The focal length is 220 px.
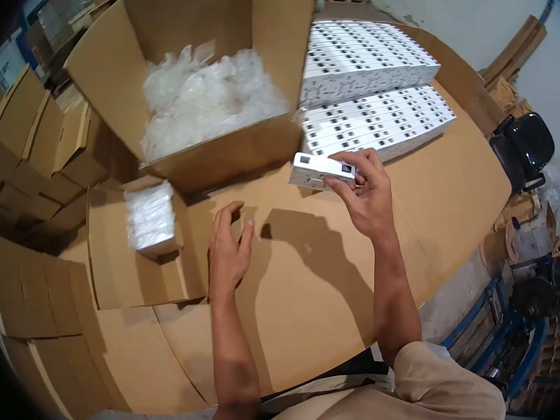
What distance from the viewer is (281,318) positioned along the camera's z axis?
1.193ft

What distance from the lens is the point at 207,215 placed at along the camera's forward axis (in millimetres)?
427

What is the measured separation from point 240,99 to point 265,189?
0.227 m

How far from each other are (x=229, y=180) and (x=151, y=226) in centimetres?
19.7

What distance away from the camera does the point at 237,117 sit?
14.70 inches

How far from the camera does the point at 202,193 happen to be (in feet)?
1.443

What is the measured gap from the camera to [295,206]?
1.567 ft

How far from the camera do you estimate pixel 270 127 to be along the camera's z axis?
0.349 m

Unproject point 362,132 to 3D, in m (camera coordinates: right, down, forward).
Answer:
(0.173, -0.163, 0.410)

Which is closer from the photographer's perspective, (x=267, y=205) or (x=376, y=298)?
(x=376, y=298)

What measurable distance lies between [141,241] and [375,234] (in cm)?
36.6

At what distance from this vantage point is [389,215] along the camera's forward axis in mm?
266

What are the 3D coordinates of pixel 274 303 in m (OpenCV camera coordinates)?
(-0.012, 0.175, 0.376)

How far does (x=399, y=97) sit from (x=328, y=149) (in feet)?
0.996

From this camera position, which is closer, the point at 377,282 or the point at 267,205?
the point at 377,282

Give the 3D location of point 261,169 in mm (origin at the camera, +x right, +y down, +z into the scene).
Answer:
(-41, -88, 459)

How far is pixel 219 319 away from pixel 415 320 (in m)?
0.322

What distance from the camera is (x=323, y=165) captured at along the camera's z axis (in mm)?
279

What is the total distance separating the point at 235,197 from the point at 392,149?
376 millimetres

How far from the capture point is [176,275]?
1.284 feet
